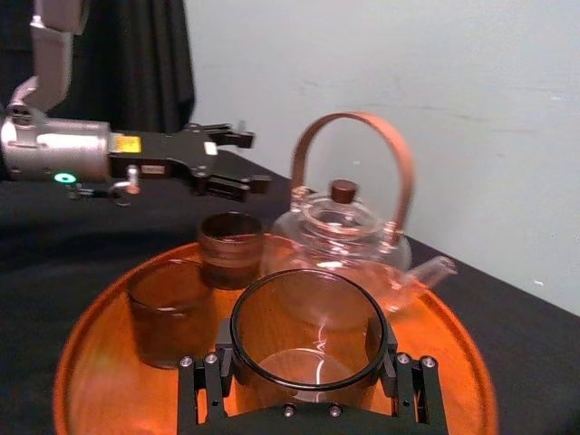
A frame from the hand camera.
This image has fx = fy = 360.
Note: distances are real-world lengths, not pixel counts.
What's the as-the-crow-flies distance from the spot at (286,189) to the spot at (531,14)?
Estimated: 43.3 centimeters.
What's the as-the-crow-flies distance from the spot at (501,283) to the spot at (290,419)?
Estimated: 41.7 centimeters.
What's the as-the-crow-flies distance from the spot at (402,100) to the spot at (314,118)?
Estimated: 18.4 centimeters.
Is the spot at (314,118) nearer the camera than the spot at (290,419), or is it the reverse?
The spot at (290,419) is closer to the camera.
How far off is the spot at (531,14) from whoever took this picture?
37.7 centimeters from the camera.
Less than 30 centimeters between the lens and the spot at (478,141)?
No
